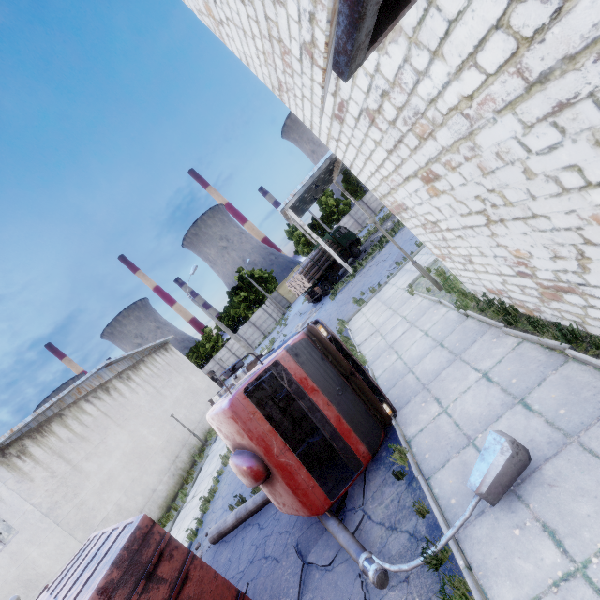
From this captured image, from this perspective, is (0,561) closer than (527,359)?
No

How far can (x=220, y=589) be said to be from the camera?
15.5 feet

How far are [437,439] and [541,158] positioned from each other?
187 inches

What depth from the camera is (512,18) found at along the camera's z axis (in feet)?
6.73

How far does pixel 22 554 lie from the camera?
1266cm

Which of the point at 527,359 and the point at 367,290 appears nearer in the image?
the point at 527,359

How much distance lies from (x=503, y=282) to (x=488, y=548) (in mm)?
4219

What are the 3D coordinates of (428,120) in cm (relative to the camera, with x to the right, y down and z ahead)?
(154, -214, 358)

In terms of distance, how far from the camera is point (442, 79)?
2924 millimetres

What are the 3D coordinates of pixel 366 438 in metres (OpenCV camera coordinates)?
(1.36, 2.85, 6.19)

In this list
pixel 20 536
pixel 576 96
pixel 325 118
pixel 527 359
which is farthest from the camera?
pixel 20 536

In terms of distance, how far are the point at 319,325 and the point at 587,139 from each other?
5.28 meters

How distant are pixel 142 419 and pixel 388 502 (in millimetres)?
18822

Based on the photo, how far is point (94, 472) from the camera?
14.9 meters

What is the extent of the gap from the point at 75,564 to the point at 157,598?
4250mm

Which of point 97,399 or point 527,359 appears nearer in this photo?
point 527,359

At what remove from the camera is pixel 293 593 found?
540 centimetres

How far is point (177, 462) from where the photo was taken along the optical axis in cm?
1889

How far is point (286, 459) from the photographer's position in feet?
18.5

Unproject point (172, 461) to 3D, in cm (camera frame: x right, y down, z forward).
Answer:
(-795, 1005, 1864)

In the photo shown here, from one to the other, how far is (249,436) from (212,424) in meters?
1.30

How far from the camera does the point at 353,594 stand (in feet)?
14.9

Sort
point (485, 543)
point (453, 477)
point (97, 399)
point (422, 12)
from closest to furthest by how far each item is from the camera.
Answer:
point (422, 12) < point (485, 543) < point (453, 477) < point (97, 399)
